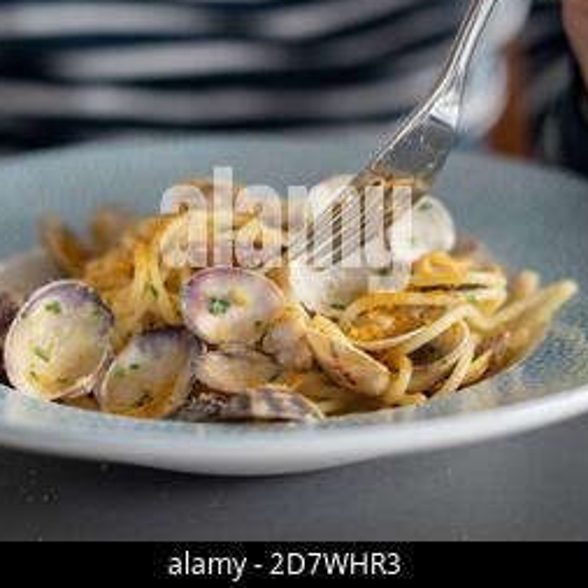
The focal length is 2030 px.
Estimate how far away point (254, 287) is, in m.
0.565
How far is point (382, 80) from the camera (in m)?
0.843
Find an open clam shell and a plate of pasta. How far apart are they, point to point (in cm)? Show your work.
Open clam shell: pixel (59, 342), depth ≈ 56.6 cm
Plate of pasta: pixel (240, 312), depth ≈ 55.9 cm
Offset in the image plane ≈ 5.1 cm
Depth offset = 56.6 − 55.9 = 0.7 cm
Distance = √(offset in the image plane² + depth offset²) = √(5.1² + 0.7²) = 5.1 cm
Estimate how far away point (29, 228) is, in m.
0.666
